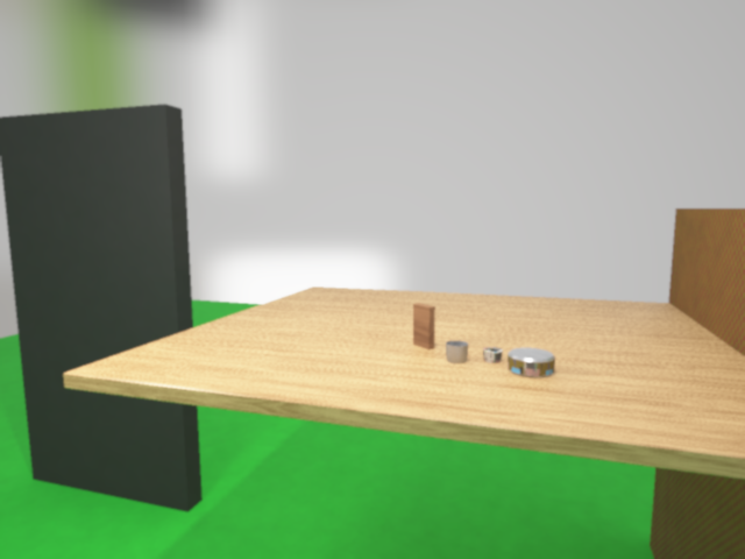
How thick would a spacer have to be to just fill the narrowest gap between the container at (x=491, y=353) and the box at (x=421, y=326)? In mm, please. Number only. 120
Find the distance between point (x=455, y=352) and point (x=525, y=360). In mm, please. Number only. 138
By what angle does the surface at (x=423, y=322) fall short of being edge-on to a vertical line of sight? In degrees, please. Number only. 0
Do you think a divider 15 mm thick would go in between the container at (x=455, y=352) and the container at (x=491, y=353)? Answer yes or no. Yes.
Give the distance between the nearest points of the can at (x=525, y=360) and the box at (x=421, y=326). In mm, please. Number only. 183
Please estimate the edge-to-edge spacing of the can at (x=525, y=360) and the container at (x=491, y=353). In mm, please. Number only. 26
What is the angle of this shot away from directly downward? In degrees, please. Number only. 82
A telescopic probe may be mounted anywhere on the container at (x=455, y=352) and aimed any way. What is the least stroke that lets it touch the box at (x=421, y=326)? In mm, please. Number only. 73
